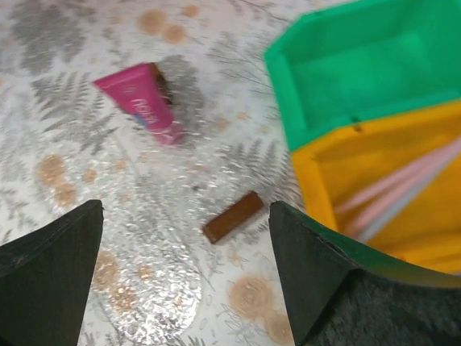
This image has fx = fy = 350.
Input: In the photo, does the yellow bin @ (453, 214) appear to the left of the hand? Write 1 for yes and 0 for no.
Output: 0
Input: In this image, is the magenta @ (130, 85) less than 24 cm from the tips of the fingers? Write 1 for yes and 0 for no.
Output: 1
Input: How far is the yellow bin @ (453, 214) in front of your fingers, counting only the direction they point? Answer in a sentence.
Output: The approach depth from the fingertips to the yellow bin @ (453, 214) is about 0.096 m.
